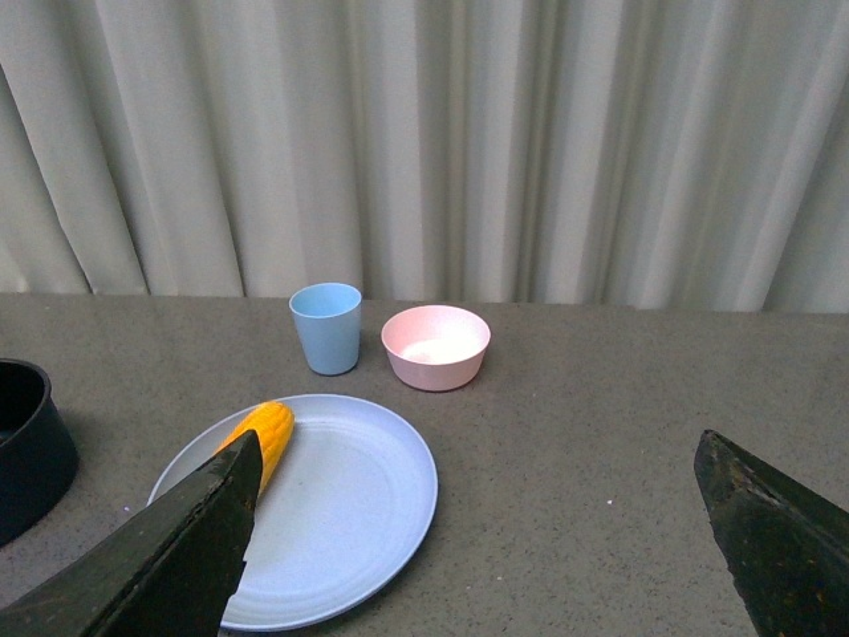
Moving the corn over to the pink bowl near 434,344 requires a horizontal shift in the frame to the right.
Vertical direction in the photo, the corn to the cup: up.
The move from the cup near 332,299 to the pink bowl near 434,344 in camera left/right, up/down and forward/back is 11.8 centimeters to the right, 5.3 centimeters down and 2.4 centimeters forward.
